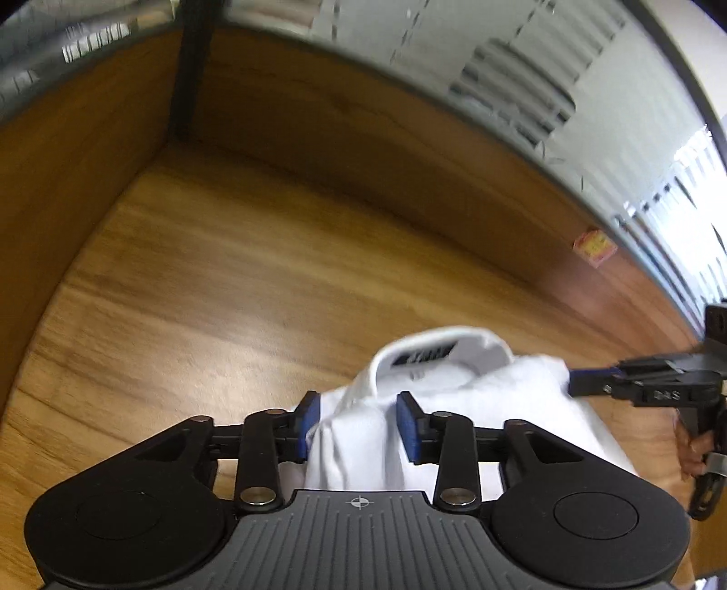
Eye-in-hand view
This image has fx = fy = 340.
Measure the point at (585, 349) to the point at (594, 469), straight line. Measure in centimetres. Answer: 41.9cm
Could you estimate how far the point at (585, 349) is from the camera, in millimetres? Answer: 396mm
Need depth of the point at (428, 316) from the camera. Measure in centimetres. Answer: 28.7cm
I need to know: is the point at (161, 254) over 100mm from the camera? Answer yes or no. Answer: yes
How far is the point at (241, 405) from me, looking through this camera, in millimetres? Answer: 184mm
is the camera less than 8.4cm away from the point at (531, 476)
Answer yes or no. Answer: yes
